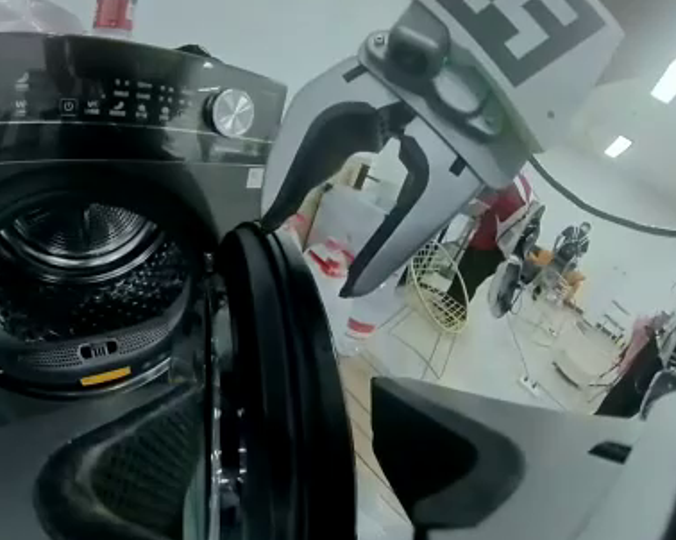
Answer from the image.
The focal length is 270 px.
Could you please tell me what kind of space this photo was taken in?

It was taken indoors, in a bright room with white walls and ceiling lights.

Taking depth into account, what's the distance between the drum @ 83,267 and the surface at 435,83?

about 0.951 metres

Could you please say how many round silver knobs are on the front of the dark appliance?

Just one.

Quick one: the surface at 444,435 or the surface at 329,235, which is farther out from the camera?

the surface at 329,235

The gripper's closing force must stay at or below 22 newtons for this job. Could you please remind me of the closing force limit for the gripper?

The closing force limit is 22 newtons.

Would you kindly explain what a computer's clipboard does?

It temporarily holds copied or cut content so that it can be pasted elsewhere.

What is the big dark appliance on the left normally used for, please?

Washing or drying clothes.

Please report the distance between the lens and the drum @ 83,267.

about 0.599 metres

